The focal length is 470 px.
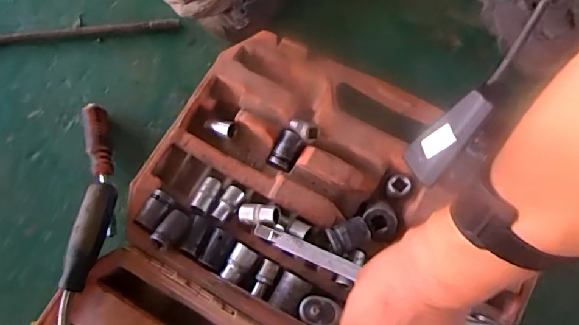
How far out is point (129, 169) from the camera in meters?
0.532

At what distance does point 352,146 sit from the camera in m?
0.511

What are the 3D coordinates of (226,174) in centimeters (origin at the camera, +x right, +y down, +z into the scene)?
(-6.9, 1.4, 50.0)

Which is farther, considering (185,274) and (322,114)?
(322,114)

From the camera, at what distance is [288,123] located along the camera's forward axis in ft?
1.723

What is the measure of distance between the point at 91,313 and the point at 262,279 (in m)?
0.174

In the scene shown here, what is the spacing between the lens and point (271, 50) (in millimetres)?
539

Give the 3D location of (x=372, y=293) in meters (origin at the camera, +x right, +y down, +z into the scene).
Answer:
(0.061, 0.099, 0.362)

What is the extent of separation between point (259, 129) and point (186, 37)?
18.0 cm

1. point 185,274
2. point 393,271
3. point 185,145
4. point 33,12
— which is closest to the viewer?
point 393,271

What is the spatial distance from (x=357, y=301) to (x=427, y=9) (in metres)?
0.426

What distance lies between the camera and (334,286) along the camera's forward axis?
47.2 centimetres

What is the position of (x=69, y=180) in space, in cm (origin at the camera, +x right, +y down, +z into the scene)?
(-25.8, 2.1, 52.8)

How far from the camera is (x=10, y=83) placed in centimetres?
54.7

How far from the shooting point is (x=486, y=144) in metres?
0.276

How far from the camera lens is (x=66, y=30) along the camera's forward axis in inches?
23.00

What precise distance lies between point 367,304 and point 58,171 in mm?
384

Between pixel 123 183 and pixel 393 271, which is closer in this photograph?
pixel 393 271

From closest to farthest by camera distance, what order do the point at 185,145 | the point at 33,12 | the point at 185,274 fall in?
1. the point at 185,274
2. the point at 185,145
3. the point at 33,12

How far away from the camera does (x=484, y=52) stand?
61.6cm

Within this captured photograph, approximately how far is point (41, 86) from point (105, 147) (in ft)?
0.431

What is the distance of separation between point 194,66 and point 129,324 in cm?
31.4

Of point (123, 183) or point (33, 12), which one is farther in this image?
point (33, 12)
